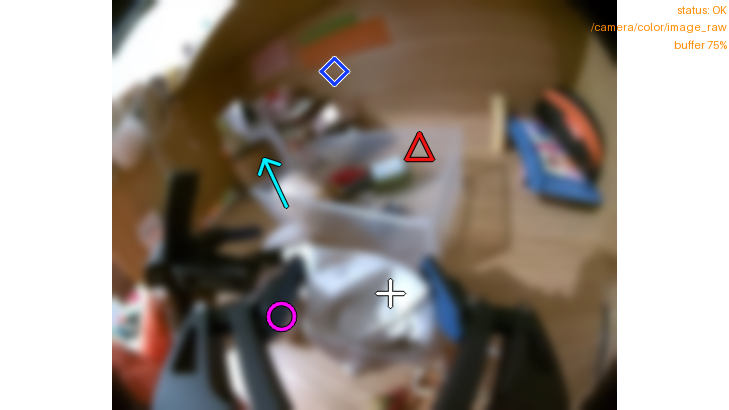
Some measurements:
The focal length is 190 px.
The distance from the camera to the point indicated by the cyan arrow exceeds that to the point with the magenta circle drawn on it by 283 mm.
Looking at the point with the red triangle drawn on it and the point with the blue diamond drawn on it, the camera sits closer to the point with the red triangle drawn on it.
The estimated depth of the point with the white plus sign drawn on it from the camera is 92 mm.
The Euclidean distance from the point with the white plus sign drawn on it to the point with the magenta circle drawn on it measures 54 mm.
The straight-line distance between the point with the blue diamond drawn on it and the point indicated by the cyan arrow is 238 mm.
